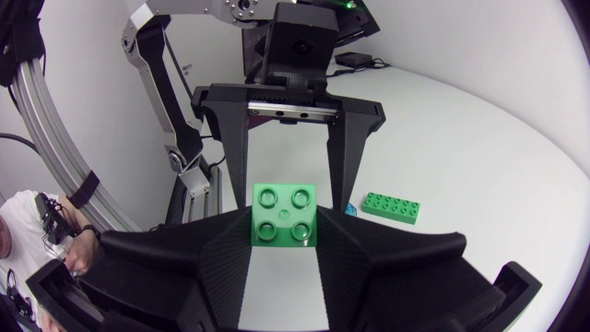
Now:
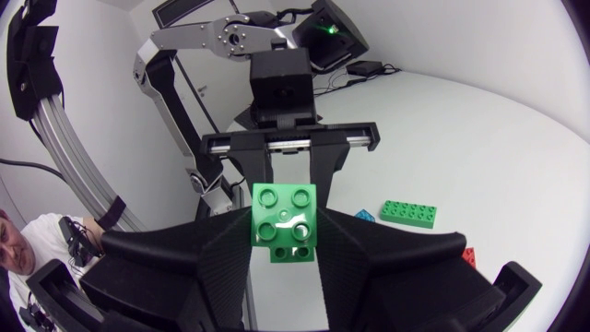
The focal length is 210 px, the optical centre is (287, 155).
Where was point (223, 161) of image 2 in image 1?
[204, 140]
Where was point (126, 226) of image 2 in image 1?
[99, 205]
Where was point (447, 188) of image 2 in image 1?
[431, 186]
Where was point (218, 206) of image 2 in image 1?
[194, 186]
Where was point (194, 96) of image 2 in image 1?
[178, 73]
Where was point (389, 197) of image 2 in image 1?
[372, 190]
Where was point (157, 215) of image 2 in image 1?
[132, 193]
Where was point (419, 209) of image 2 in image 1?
[403, 204]
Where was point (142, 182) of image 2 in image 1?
[119, 159]
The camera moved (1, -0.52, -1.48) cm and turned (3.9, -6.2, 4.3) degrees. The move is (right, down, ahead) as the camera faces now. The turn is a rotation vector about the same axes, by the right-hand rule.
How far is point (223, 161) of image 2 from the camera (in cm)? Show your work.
In image 1: (204, 140)
Lens distortion: small
With the camera's turn undone = (204, 140) rotated by (-3.9, 6.2, -4.3) degrees = (229, 160)
Disparity in x = 229 − 223 = 6 px, too small to triangulate
Depth by eye ≈ 85.6 cm
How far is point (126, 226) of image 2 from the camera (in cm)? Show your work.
In image 1: (99, 205)
Lens distortion: too large to triangulate
Depth by eye ≈ 16.5 cm
